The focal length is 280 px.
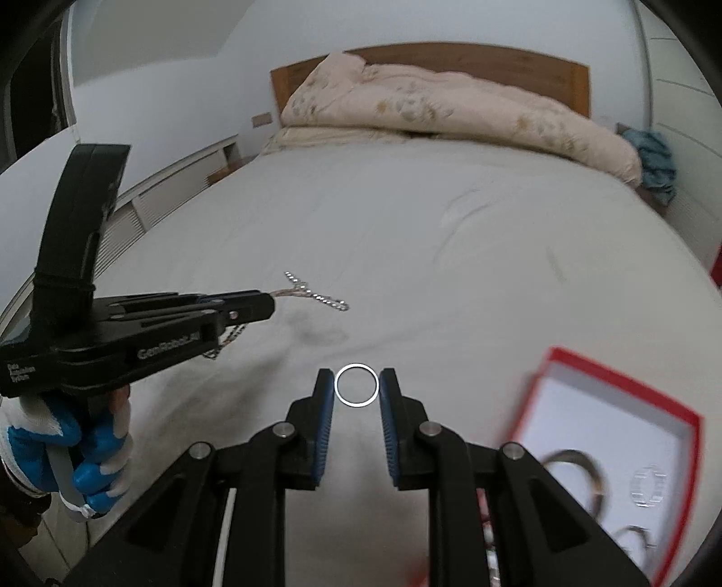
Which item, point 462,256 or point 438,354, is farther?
point 462,256

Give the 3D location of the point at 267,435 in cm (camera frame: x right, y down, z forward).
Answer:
(-2.7, 3.9, 7.2)

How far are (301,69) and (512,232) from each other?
1571 millimetres

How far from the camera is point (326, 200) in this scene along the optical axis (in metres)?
0.547

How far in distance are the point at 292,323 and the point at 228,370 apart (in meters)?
0.086

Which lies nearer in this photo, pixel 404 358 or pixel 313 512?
pixel 313 512

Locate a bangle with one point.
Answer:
[576, 469]

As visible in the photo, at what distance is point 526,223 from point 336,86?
3.775 feet

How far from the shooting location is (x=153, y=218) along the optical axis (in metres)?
1.193

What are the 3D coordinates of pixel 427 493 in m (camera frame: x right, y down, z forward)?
(0.047, 0.130, 0.152)

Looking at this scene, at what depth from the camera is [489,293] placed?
28.6cm

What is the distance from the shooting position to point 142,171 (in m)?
1.024

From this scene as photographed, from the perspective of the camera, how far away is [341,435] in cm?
19.5

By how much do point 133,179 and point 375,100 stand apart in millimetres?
1265

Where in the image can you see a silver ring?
(357,369)

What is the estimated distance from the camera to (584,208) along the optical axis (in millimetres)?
430

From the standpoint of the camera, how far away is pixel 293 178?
2.410 ft

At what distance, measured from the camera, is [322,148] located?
3.404 feet

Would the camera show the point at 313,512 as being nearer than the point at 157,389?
Yes
